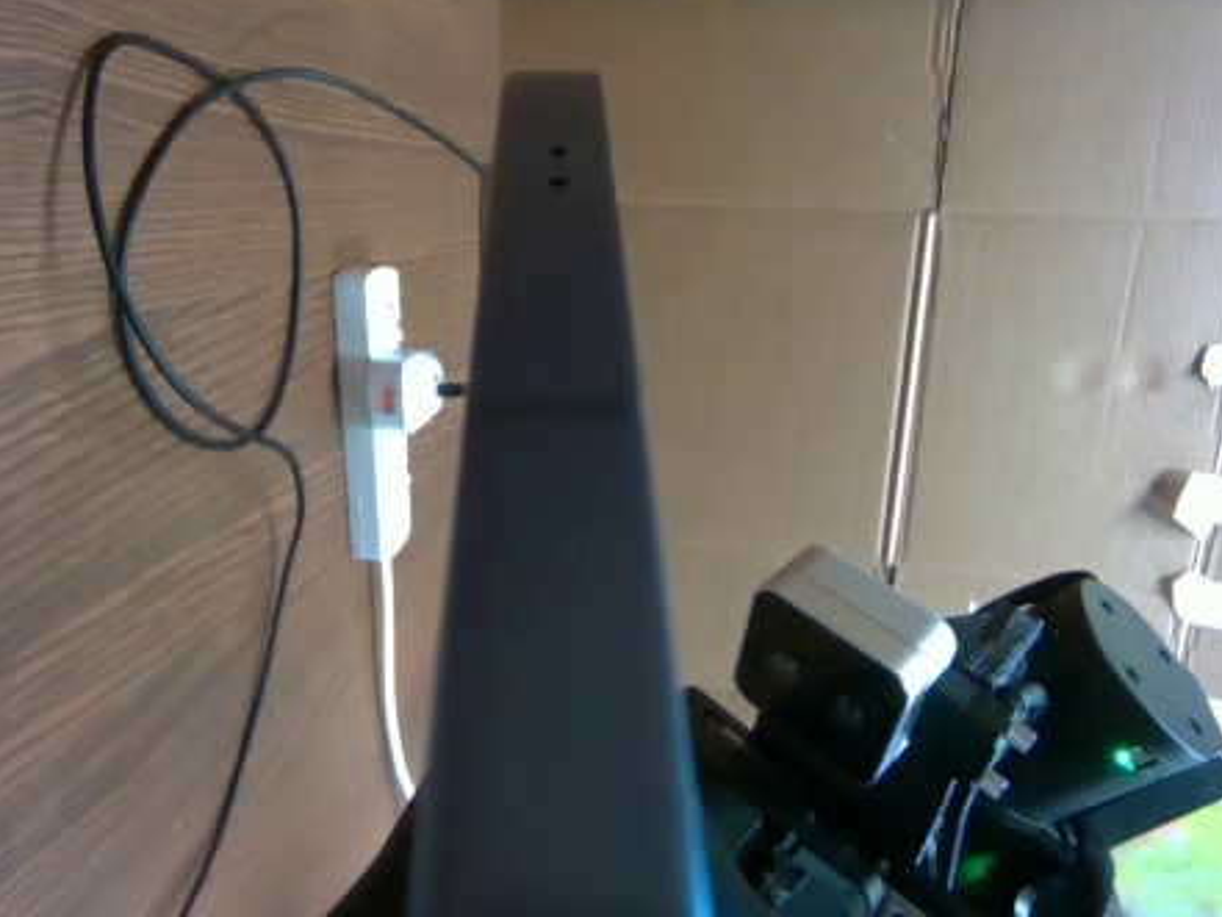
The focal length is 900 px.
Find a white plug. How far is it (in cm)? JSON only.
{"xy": [389, 375], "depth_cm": 59.4}
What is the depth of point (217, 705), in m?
0.484
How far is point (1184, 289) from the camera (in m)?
0.859
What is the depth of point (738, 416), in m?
0.976
